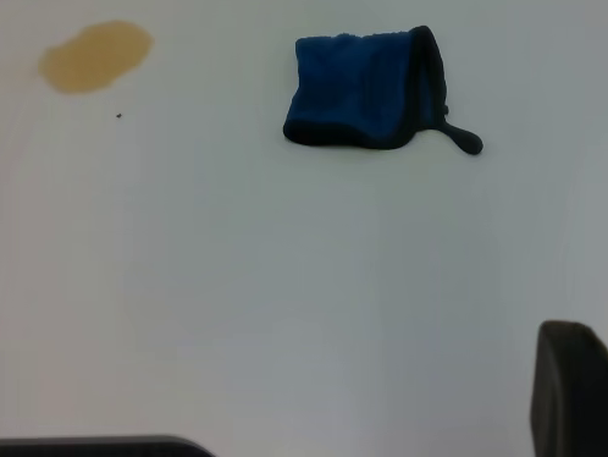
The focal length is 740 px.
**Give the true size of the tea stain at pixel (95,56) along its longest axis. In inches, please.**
Around 4 in, longest side.

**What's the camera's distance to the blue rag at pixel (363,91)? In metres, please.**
Depth: 0.57 m.

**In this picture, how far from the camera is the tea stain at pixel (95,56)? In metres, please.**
The depth is 0.62 m.

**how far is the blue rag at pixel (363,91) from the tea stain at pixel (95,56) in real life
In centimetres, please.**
Close to 23 cm.

